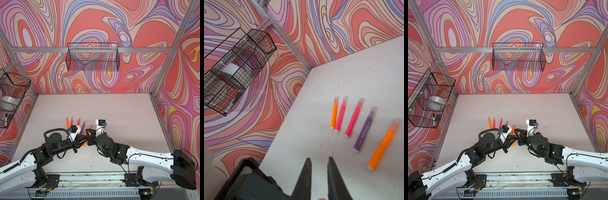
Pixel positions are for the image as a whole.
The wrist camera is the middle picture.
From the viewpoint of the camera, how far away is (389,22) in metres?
0.43

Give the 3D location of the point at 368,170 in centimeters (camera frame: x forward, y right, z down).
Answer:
(25.1, 15.7, 16.0)

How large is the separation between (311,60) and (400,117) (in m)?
0.68

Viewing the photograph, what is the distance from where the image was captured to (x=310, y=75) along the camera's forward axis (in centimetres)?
77.8

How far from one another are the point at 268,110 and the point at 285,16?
20.25 inches

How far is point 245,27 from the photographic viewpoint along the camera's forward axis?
24.87 inches

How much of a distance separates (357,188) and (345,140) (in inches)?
4.57

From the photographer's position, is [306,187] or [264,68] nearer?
[306,187]

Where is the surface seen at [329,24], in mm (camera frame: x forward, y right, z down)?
(566, 134, -367)

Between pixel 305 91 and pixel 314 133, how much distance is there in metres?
0.31

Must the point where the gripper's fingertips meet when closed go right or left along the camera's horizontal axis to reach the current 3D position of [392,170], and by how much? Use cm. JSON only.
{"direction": "right", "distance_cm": 17.9}

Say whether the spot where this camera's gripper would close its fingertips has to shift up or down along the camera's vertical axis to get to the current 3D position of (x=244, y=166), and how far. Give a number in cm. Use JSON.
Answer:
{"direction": "down", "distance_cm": 2.5}

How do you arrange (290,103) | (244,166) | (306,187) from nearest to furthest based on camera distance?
(306,187), (244,166), (290,103)

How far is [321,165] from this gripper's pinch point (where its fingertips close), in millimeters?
291

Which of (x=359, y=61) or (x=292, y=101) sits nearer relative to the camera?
(x=359, y=61)

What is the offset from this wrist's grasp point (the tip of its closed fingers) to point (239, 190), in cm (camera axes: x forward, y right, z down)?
(2.7, -7.7, 3.4)

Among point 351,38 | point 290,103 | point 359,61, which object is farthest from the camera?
point 290,103

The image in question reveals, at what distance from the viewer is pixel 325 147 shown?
0.37 m

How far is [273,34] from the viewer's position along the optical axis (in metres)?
0.73

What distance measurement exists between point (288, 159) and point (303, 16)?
66.5 centimetres

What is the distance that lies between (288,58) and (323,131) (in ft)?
1.81

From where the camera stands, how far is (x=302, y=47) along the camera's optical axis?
2.557 ft

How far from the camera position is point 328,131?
0.40 m

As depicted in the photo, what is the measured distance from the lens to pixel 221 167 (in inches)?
21.80

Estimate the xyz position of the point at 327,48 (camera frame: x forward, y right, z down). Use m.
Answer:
(0.685, 0.147, -0.297)

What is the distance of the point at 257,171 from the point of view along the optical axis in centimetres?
14.8

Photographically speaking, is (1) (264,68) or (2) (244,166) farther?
(1) (264,68)
